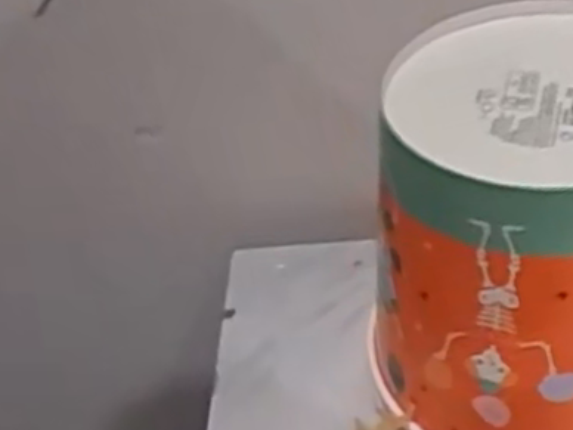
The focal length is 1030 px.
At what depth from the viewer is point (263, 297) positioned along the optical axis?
0.587 m

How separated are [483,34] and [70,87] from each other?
0.872ft

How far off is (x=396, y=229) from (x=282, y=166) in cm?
22.5

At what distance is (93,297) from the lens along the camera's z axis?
706mm

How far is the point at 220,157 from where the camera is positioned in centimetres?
61.5

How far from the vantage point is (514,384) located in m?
0.382

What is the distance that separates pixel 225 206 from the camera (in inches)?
25.21

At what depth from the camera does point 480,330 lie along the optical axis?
1.228 ft

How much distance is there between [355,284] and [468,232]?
0.232 metres

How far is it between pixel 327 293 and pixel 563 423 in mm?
216

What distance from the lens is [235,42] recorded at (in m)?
0.556

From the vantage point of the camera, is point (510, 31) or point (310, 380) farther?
point (310, 380)

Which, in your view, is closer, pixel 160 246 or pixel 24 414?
pixel 160 246

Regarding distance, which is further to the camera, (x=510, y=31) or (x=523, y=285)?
(x=510, y=31)

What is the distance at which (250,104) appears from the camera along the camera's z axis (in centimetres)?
58.3

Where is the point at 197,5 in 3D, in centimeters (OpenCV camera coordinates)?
(-4.5, -10.9, 54.6)

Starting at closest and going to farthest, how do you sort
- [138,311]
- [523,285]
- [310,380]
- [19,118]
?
[523,285]
[310,380]
[19,118]
[138,311]

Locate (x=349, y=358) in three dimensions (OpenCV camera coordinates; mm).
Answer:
(34, 76, 543)

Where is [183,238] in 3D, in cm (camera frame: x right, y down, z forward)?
(-6.4, 1.5, 66.1)

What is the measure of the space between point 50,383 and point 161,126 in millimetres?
244

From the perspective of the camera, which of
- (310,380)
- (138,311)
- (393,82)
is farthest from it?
(138,311)

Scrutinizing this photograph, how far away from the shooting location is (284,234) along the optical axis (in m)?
0.643

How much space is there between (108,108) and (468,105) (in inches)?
10.72
